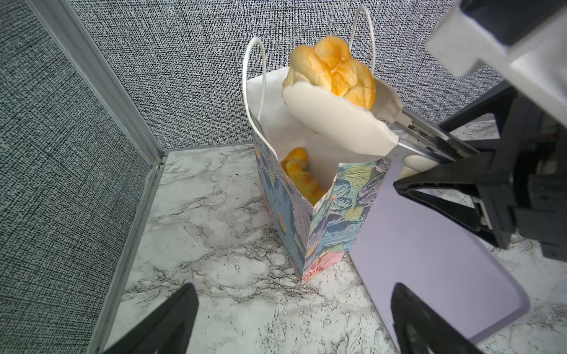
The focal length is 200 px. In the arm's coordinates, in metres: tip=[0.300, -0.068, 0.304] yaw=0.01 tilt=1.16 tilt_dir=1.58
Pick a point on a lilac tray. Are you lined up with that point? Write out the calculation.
Lilac tray: pixel (412, 248)
Spot straight below the gripper: (289, 338)
Gap right in the image ≈ 0.254 m
Gap up in the image ≈ 0.138 m
Image right, in the arm's axes = (cos(yaw), sin(yaw)) = (cos(0.01), sin(0.01)) = (1.000, 0.010)
Image up, in the arm's axes = (-sin(yaw), cos(yaw)) = (-0.010, 1.000)
Move = gap right × image right + gap up × image up = 0.254 × (1.000, 0.010) + 0.138 × (-0.010, 1.000) = (0.253, 0.141) m
Goal = tip + move = (0.300, -0.068) + (0.253, 0.141) = (0.553, 0.073) m
Distance to move = √(0.253² + 0.141²) = 0.290 m
Lined up (within 0.02 m)? 0.290 ≥ 0.02, so no
